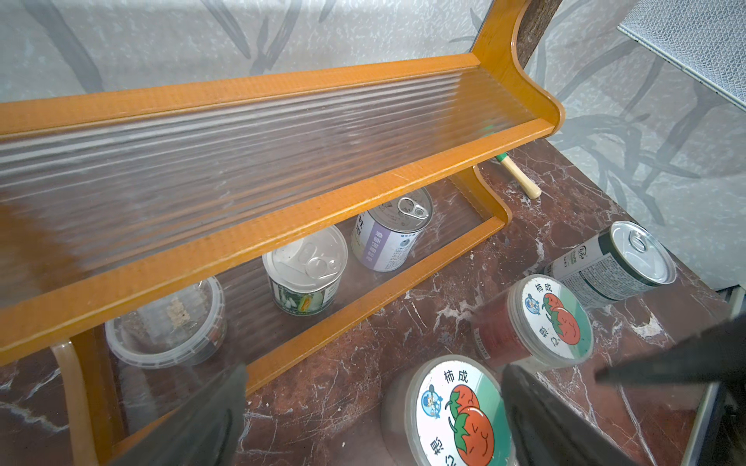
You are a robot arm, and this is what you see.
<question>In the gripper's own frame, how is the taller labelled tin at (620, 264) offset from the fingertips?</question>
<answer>26.8 centimetres to the right, 6.8 centimetres down and 17.3 centimetres forward</answer>
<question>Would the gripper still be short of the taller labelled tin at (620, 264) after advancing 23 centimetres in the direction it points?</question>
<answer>No</answer>
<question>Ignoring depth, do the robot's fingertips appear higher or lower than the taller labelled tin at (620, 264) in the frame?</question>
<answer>Lower</answer>
